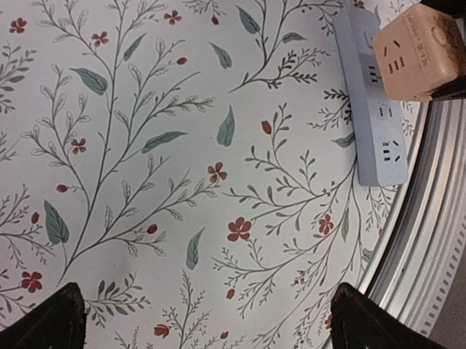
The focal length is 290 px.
Given the gripper's current pointing direction, how far ahead of the fingertips is the beige cube plug adapter @ [422, 55]?
approximately 3.9 inches

Would a move to the left bring the gripper in line with the beige cube plug adapter @ [422, 55]? True or false?
false

